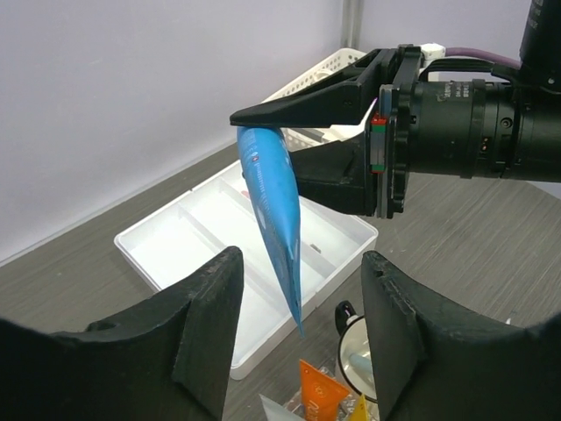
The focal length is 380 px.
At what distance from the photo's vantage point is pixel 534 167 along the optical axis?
198 mm

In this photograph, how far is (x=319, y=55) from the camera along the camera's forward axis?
2.675 feet

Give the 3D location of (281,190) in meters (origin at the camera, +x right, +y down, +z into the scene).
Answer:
(0.001, -0.009, 0.179)

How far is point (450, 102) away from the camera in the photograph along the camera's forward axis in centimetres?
20.3

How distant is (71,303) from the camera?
0.529 m

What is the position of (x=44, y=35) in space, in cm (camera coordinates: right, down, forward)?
(-28.9, -21.5, 48.4)

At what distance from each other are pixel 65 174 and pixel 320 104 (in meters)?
0.524

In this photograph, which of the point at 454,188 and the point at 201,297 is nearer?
the point at 201,297

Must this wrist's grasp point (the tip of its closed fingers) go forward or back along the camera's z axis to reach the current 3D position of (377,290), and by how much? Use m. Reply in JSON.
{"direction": "back", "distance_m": 0.045}

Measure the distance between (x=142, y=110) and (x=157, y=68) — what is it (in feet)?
0.232

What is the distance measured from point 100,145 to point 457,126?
1.824 feet

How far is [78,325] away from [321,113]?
461mm

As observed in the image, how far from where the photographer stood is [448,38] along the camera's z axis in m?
0.663

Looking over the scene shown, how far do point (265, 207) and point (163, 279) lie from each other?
1.351 feet

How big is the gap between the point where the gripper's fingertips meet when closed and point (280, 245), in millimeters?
16

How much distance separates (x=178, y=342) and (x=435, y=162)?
0.614 feet

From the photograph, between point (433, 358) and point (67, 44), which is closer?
point (433, 358)

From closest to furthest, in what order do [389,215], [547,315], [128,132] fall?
[389,215]
[547,315]
[128,132]

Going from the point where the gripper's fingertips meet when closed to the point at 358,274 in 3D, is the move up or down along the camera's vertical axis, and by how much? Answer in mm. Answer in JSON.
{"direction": "down", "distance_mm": 72}

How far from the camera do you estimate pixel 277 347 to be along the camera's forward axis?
0.470 meters

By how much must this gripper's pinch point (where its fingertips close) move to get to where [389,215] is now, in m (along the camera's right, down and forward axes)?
(0.059, -0.016, 0.081)

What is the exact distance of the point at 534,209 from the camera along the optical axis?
23.48 inches

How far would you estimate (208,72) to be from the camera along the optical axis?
66.0 cm

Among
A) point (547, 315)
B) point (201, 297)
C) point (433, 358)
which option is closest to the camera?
point (433, 358)

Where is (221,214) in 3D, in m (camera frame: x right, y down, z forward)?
(-0.094, 0.006, 0.619)

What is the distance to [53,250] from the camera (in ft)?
1.946
